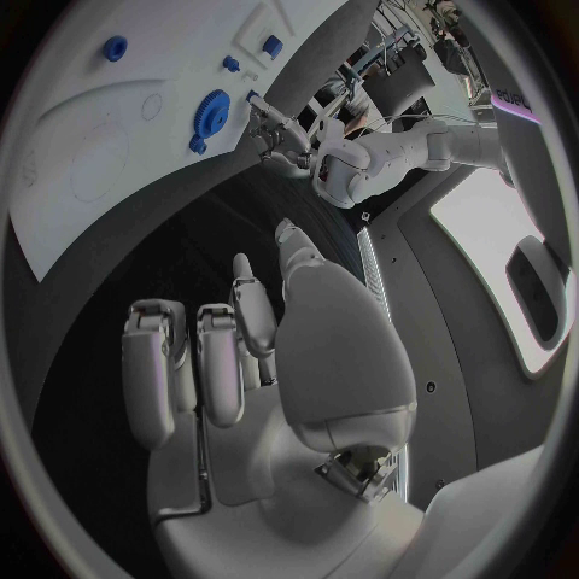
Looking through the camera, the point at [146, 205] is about 18.4 cm away.
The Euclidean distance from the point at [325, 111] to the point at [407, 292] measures 181.4 cm.
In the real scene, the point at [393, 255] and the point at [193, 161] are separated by 259.9 cm, point to point.
